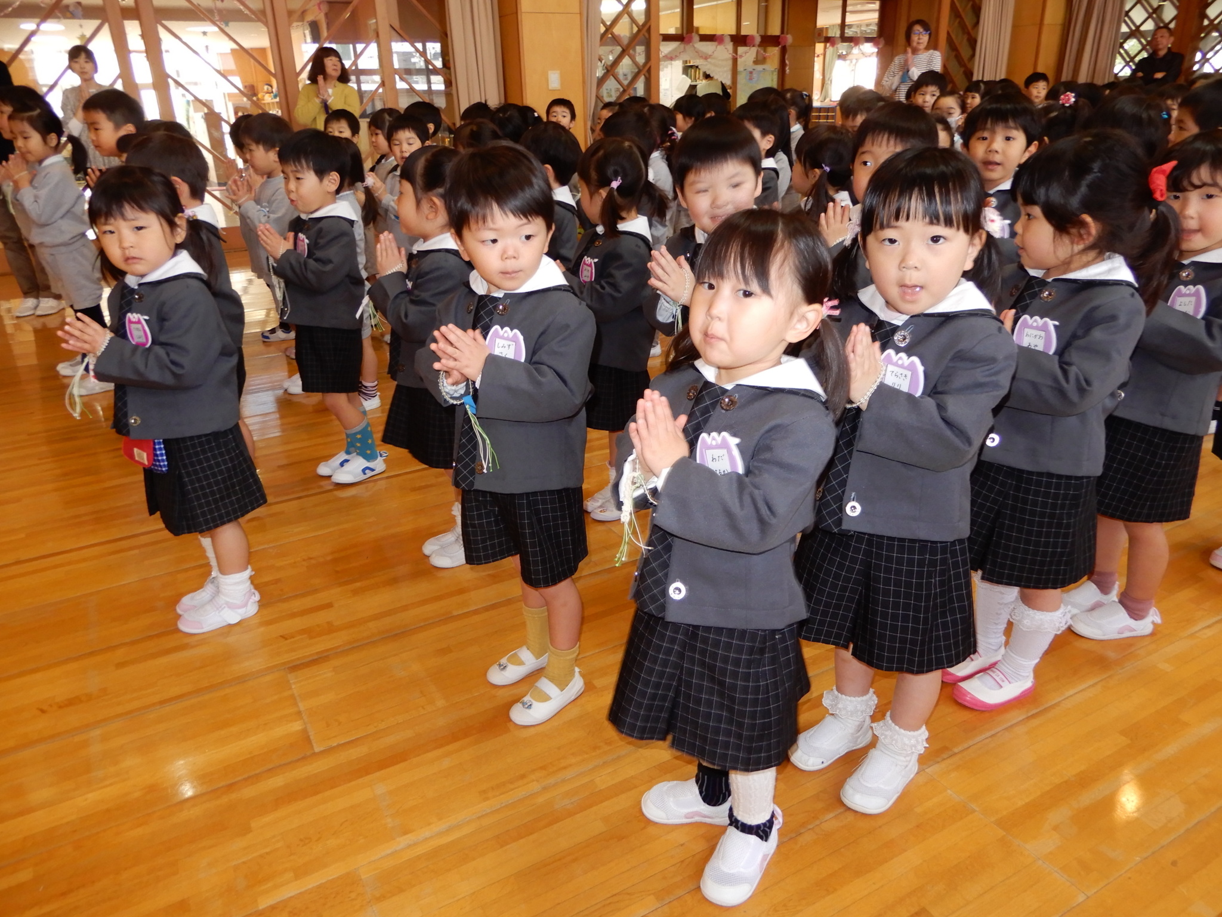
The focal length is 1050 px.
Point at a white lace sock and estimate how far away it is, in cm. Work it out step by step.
Location: (1030, 640)
Opposite edges: (1006, 676), (1062, 604)
Apparent size = √((1062 − 1006)² + (676 − 604)²) = 91 px
Real size ≈ 15.1 cm
Distance from the camera = focal length × real size / apparent size = 1050 × 15.1 / 91 = 174.2 cm
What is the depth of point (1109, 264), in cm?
148.8
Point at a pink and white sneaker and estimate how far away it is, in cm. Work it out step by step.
Location: (991, 690)
Opposite edges: (951, 695), (1034, 685)
Apparent size = √((1034 − 951)² + (695 − 685)²) = 84 px
Real size ≈ 13.9 cm
Distance from the camera = focal length × real size / apparent size = 1050 × 13.9 / 84 = 173.8 cm
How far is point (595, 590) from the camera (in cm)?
213.3
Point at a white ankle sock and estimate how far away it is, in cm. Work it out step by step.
Location: (993, 615)
Opposite edges: (987, 654), (996, 584)
Apparent size = √((996 − 987)² + (654 − 584)²) = 71 px
Real size ≈ 12.0 cm
Distance from the camera = focal length × real size / apparent size = 1050 × 12.0 / 71 = 177.5 cm
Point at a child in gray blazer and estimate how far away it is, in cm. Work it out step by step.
Location: (727, 533)
Opposite edges: (703, 890), (756, 211)
Apparent size = √((756 − 703)² + (890 − 211)²) = 681 px
Real size ≈ 82.4 cm
Distance from the camera = focal length × real size / apparent size = 1050 × 82.4 / 681 = 127.0 cm
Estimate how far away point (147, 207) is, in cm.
179.7
